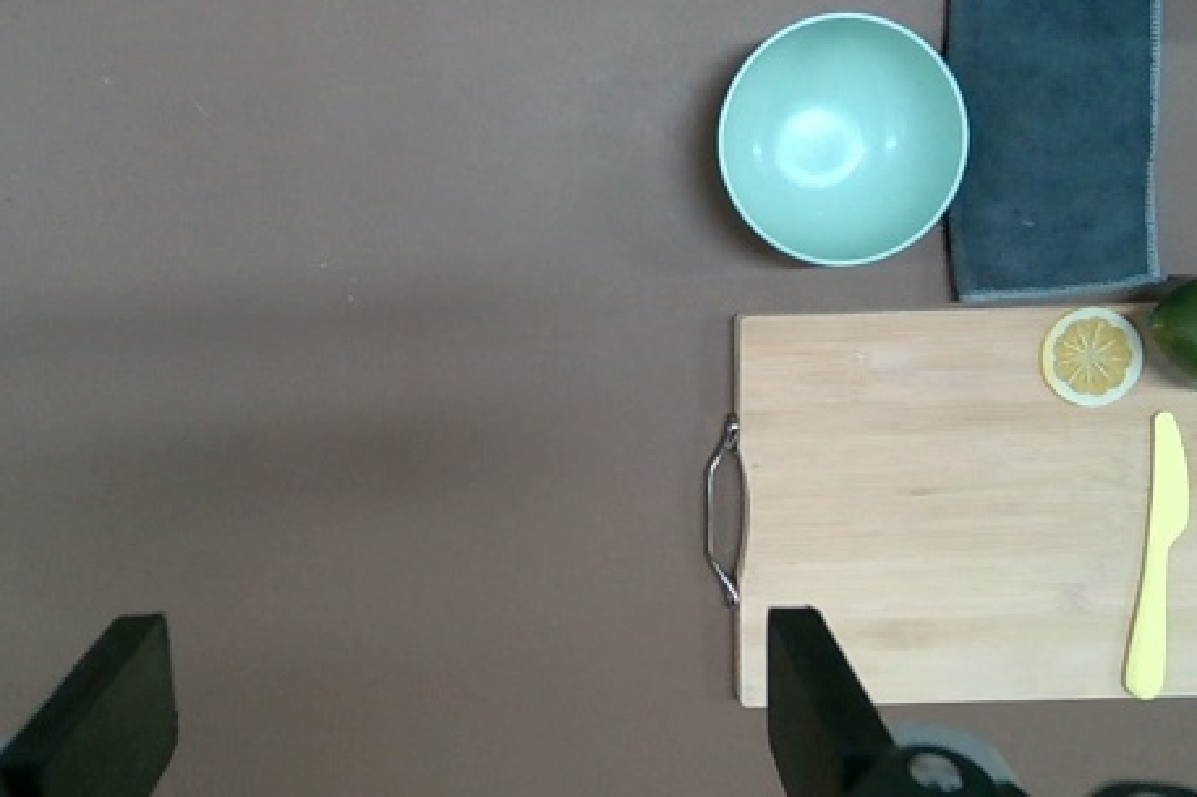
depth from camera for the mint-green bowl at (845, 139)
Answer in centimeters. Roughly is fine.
I'd say 57 cm.
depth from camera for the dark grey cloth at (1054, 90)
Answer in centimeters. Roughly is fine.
I'd say 58 cm.
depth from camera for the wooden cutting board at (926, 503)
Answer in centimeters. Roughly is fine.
I'd say 59 cm.
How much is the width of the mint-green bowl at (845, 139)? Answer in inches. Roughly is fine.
I'd say 5 in.
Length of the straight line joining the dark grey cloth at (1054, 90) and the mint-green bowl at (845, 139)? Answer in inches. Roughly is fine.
~5 in
